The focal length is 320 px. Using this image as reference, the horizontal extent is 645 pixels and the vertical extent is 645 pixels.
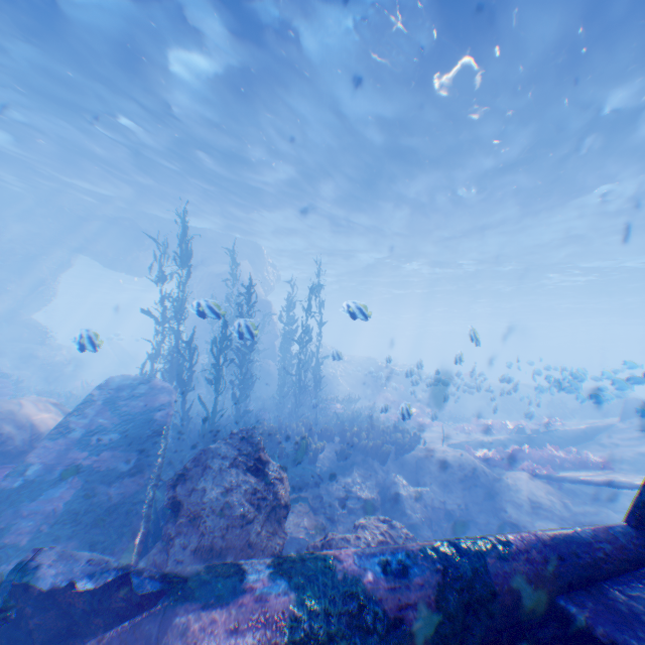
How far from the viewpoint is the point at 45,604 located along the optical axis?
7.38ft

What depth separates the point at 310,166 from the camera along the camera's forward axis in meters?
15.7

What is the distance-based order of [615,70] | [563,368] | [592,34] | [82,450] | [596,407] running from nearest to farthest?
[82,450], [592,34], [615,70], [563,368], [596,407]

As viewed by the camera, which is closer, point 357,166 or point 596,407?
point 357,166

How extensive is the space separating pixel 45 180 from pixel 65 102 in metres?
8.86

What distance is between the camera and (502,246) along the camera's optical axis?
2345 centimetres

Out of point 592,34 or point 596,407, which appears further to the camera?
point 596,407

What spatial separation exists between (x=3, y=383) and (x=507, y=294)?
42451 millimetres

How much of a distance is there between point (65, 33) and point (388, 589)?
1557 centimetres

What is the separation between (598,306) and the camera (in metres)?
39.4

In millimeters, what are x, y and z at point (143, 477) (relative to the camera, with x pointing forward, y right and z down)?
(5168, -2867, 2479)

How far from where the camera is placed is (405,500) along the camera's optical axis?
905cm

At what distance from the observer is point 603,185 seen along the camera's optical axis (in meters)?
15.4

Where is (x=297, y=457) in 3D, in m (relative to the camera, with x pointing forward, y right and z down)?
(9.48, -0.73, 3.96)

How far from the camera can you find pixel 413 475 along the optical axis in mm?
10867

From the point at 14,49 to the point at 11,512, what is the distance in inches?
564

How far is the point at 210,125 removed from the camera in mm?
13391

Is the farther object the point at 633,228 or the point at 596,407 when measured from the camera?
the point at 596,407

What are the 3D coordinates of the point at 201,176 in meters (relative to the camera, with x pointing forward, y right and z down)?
(17.33, -6.53, -7.82)

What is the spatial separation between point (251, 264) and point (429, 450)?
2011cm

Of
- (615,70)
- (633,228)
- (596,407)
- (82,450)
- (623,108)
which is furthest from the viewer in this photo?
(596,407)

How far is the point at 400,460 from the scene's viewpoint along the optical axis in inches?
440

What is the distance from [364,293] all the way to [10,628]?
41.1 metres
